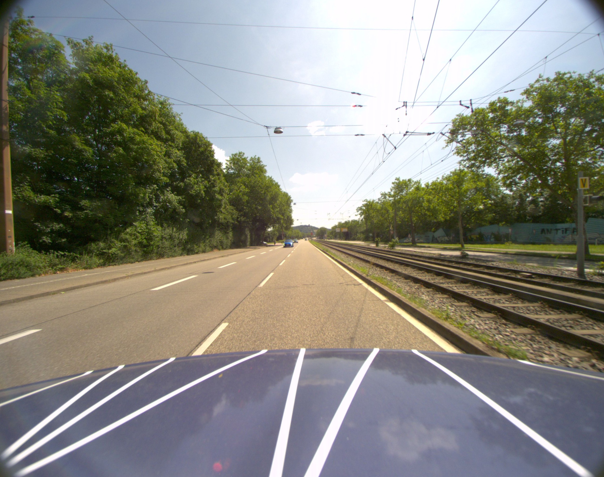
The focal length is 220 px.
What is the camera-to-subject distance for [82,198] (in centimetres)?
1389

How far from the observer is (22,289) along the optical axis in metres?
7.87

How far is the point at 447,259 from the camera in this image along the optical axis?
1417 centimetres

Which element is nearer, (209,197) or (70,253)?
(70,253)

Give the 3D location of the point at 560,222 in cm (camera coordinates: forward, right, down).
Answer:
(4218, 5055, -311)

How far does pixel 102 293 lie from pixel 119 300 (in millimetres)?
1780

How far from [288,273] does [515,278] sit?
8989 millimetres

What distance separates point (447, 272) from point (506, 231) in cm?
5292

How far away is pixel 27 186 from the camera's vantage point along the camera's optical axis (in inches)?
427

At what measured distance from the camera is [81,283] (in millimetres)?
9063

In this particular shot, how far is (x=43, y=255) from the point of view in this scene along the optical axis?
1286cm

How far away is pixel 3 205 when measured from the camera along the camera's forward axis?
915 centimetres

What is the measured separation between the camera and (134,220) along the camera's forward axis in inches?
619

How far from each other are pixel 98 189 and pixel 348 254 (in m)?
19.3

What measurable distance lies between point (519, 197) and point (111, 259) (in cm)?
6613

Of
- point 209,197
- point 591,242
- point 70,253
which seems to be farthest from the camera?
point 591,242

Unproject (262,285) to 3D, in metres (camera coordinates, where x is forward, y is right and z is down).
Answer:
(7.91, -1.44, 1.72)

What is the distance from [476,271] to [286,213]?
50.4 m

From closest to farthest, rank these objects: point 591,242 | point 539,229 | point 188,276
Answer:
1. point 188,276
2. point 591,242
3. point 539,229

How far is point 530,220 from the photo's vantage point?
145 ft

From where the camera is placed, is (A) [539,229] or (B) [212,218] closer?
(B) [212,218]

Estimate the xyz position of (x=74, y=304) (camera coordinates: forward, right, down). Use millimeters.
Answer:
(6442, -6721, 1949)

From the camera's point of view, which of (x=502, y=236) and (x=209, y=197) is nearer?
(x=209, y=197)
